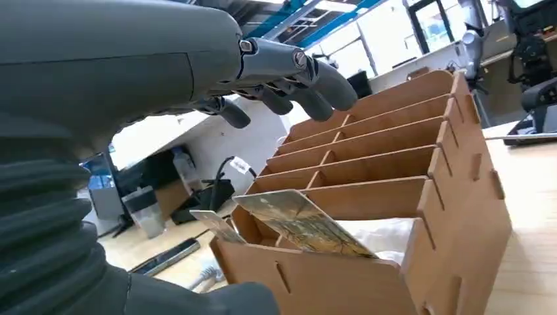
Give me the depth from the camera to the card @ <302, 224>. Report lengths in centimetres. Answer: 14.5 centimetres or so.
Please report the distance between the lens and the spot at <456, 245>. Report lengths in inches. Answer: Approximately 6.5 inches.
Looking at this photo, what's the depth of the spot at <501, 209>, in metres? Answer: It's 0.227 metres away.
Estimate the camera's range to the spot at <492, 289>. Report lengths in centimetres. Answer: It's about 19.2 centimetres away.
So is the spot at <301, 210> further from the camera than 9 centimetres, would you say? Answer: yes
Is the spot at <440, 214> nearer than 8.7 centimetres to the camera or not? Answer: no
